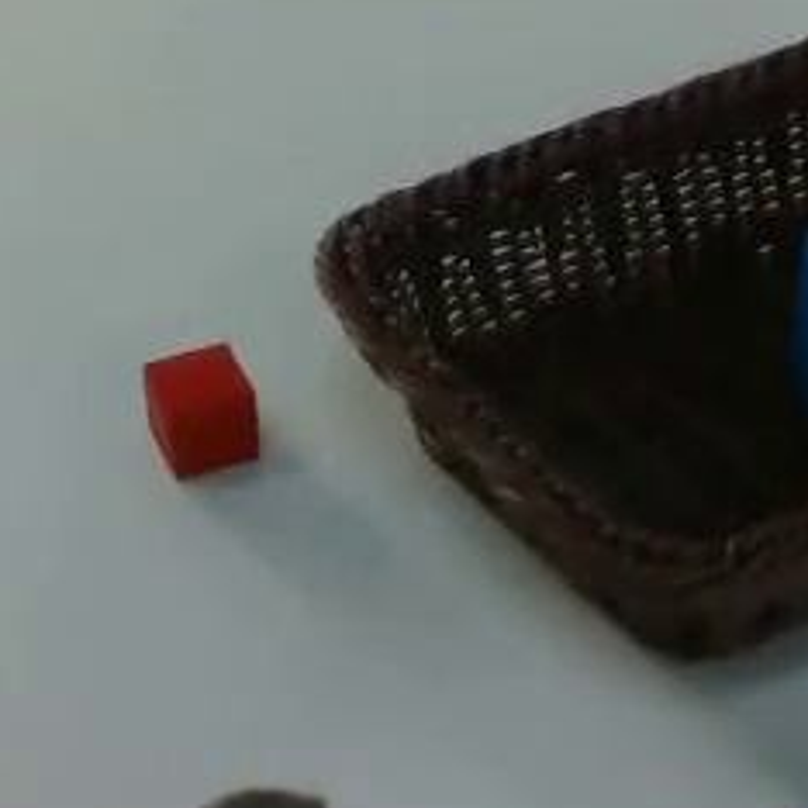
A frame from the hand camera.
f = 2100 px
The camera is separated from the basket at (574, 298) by 703 mm.
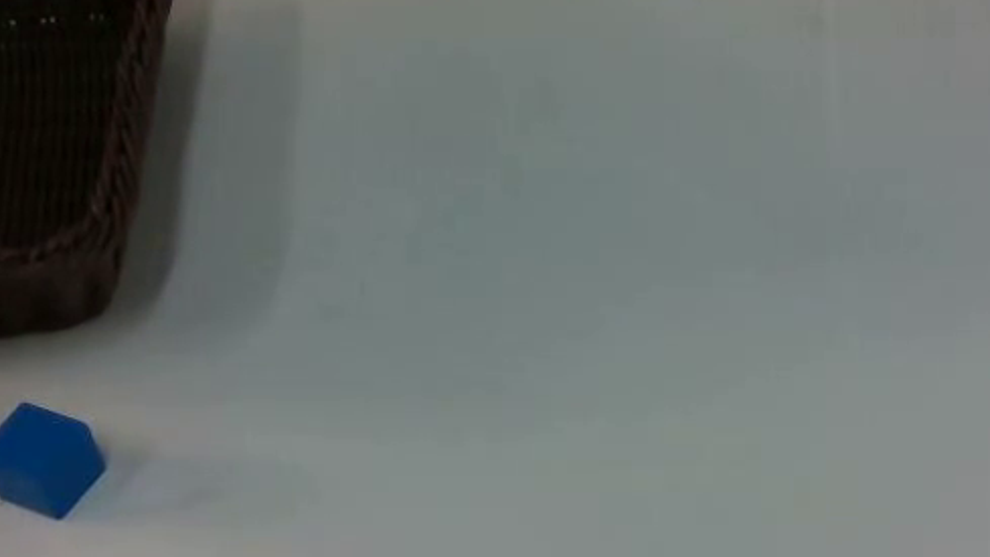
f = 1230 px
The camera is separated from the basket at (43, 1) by 671 mm.
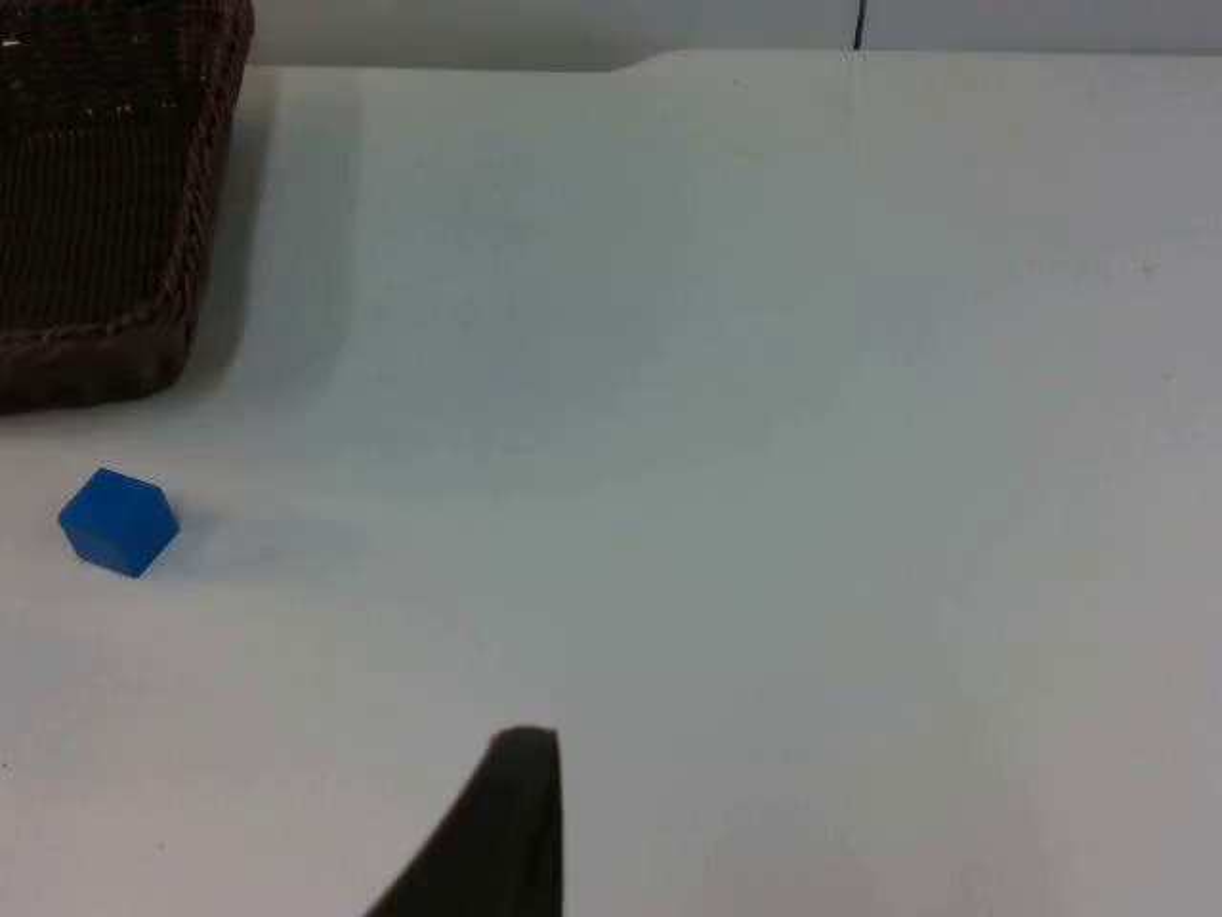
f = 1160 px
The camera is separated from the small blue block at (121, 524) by 464 mm.
